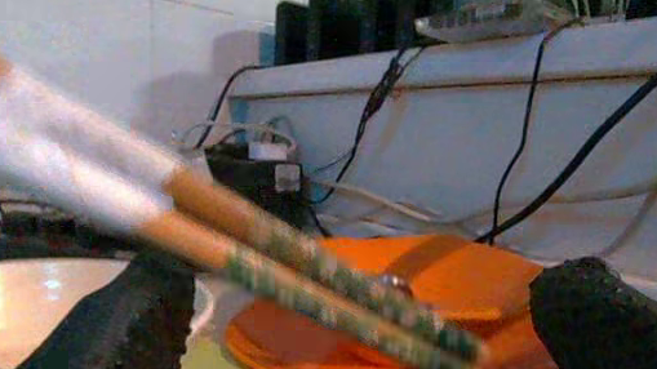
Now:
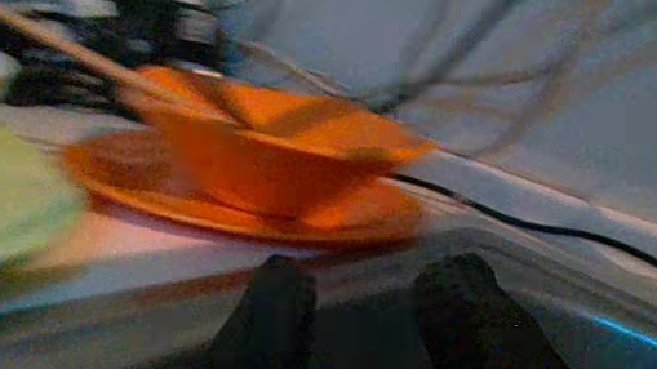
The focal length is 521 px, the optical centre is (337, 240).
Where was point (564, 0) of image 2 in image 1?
[651, 112]
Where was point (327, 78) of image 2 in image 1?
[417, 206]
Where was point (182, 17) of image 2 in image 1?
[272, 172]
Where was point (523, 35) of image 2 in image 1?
[615, 147]
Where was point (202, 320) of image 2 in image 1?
out of view
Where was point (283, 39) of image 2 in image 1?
[366, 176]
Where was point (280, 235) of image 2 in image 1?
out of view
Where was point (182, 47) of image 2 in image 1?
[275, 198]
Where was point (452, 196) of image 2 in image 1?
hidden
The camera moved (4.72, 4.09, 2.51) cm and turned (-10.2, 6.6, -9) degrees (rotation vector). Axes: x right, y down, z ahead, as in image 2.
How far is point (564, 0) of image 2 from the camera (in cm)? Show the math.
Same point in image 1: (651, 112)
Lens distortion: small
With the camera's turn undone = (651, 112) rotated by (10.2, -6.6, 9) degrees = (610, 67)
Shift in y = 67 - 0 = 67 px
Pixels from centre = 67 - 240 = -173 px
Depth = (focal length * move down - pixels from centre * move ahead) / shift = (521 * 4.09 - (-173) * 2.51) / 67 = (2130.89 - (-434.23)) / 67 = 2565.12 / 67 = 38.3 cm
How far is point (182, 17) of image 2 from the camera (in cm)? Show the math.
Same point in image 1: (272, 172)
Lens distortion: small
With the camera's turn undone = (272, 172) rotated by (10.2, -6.6, 9) degrees = (226, 57)
Shift in x = 226 - 182 = 44 px
Pixels from centre = 226 - 337 = -111 px
Depth = (focal length * move right - pixels from centre * move ahead) / shift = (521 * 4.72 - (-111) * 2.51) / 44 = (2459.12 - (-278.61)) / 44 = 2737.73 / 44 = 62.2 cm
